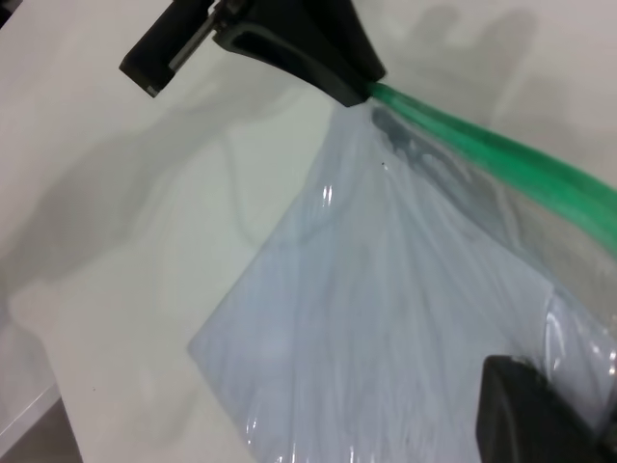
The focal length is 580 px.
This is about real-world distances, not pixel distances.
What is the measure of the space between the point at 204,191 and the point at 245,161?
0.135 ft

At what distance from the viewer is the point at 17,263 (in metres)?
0.550

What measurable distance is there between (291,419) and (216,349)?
85 mm

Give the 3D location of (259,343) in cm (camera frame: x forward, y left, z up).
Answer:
(36.3, 2.7, -6.7)

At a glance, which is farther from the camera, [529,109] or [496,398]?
[529,109]

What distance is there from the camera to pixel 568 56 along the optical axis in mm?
320

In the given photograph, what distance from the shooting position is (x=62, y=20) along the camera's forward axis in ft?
2.095

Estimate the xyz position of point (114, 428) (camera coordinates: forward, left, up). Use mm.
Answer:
(429, 137, -139)

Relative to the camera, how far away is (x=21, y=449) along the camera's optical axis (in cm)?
99.9

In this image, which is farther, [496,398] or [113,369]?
[113,369]

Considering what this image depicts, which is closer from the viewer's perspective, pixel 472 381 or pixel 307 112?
pixel 472 381

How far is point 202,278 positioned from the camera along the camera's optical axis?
0.423 m

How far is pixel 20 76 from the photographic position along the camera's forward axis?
0.649m

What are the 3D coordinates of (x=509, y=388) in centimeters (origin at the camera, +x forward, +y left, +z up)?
(10.7, -3.7, -2.7)

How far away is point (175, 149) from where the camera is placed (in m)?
0.479

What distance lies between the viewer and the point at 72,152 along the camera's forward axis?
55.5cm

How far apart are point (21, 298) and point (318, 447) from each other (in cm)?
34.1

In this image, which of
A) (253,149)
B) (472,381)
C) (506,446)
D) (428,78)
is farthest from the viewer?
(253,149)

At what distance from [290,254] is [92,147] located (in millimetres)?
273

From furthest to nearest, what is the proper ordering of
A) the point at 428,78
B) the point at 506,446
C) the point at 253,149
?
the point at 253,149 → the point at 428,78 → the point at 506,446

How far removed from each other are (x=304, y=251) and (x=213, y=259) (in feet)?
0.303

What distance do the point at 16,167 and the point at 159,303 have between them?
0.885ft

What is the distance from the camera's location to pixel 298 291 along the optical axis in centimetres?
35.3
